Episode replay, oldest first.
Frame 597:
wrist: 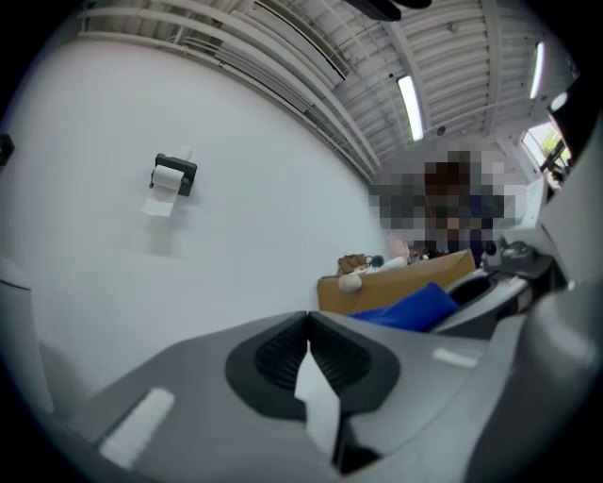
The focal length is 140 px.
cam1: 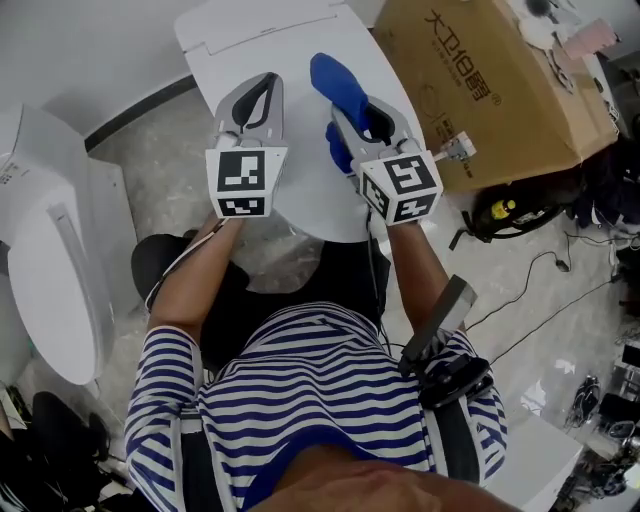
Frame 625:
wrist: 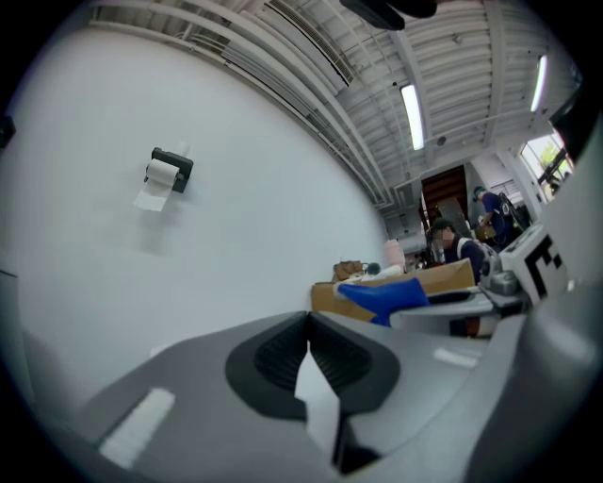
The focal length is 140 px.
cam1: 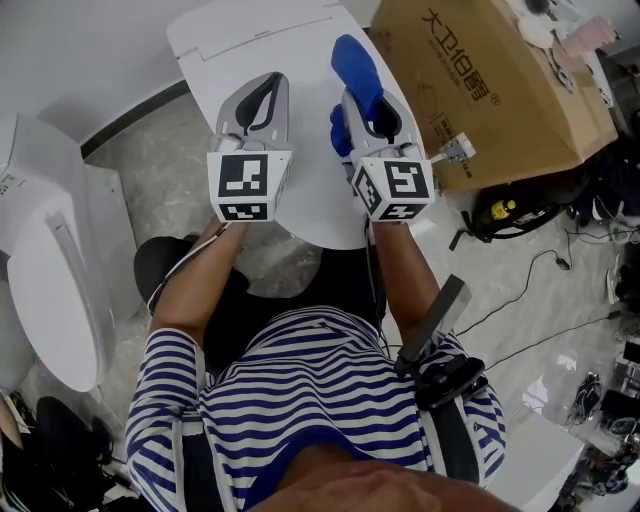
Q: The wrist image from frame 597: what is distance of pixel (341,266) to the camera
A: About 110.5 cm.
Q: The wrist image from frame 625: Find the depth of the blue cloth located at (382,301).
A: Approximately 13.9 cm.
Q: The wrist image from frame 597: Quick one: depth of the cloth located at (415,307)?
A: About 9.8 cm.
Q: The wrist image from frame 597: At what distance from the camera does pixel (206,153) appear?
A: It's roughly 57.8 cm from the lens.
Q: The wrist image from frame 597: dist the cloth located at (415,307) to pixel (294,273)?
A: Approximately 71.6 cm.
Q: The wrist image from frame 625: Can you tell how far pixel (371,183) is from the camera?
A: About 291.3 cm from the camera.
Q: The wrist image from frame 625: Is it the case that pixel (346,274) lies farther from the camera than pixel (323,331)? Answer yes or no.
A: yes
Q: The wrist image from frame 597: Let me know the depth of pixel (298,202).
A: Approximately 99.6 cm.
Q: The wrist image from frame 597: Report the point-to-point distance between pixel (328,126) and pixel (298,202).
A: 163.7 cm
